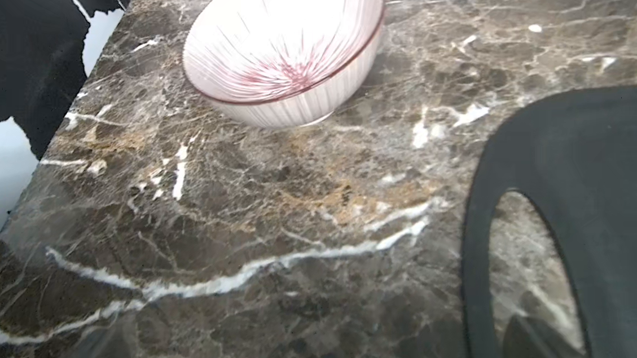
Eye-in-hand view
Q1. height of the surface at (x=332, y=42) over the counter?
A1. About 0.8 inches

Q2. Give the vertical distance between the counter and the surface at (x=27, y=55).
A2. About 1.1 inches

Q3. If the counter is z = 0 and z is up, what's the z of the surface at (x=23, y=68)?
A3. About 1.0 inches

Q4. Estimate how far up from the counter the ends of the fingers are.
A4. About 2.9 inches

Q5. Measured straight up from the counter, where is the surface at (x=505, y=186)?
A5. About 0.0 inches

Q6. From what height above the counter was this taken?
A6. About 6.9 inches

